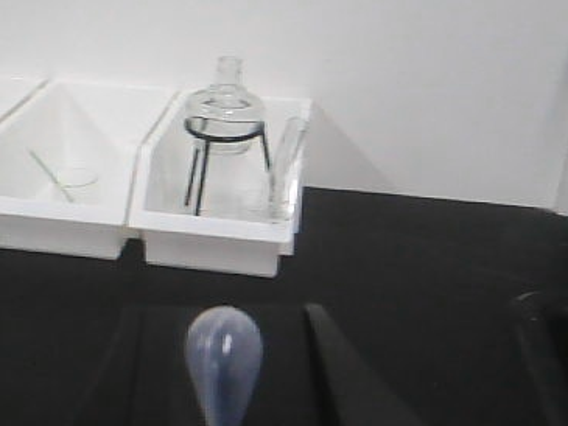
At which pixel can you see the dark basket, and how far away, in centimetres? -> No dark basket in this image.
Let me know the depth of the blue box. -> No blue box in view.
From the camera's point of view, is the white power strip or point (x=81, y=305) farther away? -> No white power strip visible.
Where in the image can you see a pale bluish-white dropper? -> (x=223, y=373)
